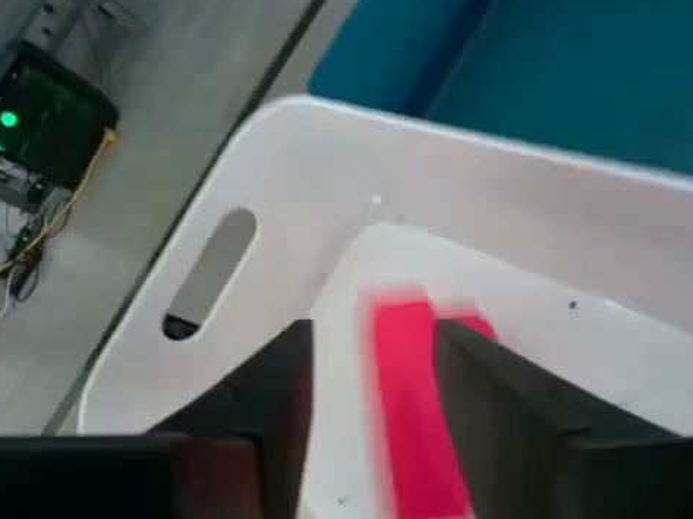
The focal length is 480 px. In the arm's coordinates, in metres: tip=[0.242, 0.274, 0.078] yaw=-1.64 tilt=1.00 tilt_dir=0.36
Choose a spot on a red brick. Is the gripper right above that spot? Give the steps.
Red brick: pixel (415, 409)
Spot straight below the gripper: (487, 406)
Gap right in the image: about -0.007 m
Gap up in the image: about -0.008 m
Image right, in the arm's axes = (cos(yaw), sin(yaw)) = (cos(-1.64), sin(-1.64)) = (-0.069, -0.998)
Image up, in the arm's axes = (-sin(yaw), cos(yaw)) = (0.998, -0.069)
Move = gap right * image right + gap up * image up = -0.007 * (-0.069, -0.998) + (-0.008) * (0.998, -0.069) = (-0.008, 0.008) m
Goal = tip + move = (0.242, 0.274) + (-0.008, 0.008) = (0.234, 0.282) m
Distance to move = sqrt((-0.008)^2 + 0.008^2) = 0.011 m
Lined up (within 0.02 m)? 0.011 < 0.02, so yes
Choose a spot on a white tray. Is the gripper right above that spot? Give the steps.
White tray: pixel (306, 183)
Spot straight below the gripper: (487, 406)
Gap right in the image: about -0.036 m
Gap up in the image: about 0.076 m
Image right, in the arm's axes = (cos(yaw), sin(yaw)) = (cos(-1.64), sin(-1.64)) = (-0.069, -0.998)
Image up, in the arm's axes = (-sin(yaw), cos(yaw)) = (0.998, -0.069)
Move = gap right * image right + gap up * image up = -0.036 * (-0.069, -0.998) + 0.076 * (0.998, -0.069) = (0.078, 0.031) m
Goal = tip + move = (0.242, 0.274) + (0.078, 0.031) = (0.320, 0.305) m
Distance to move = sqrt(0.078^2 + 0.031^2) = 0.084 m
Lined up (within 0.02 m)? 0.084 >= 0.02, so no
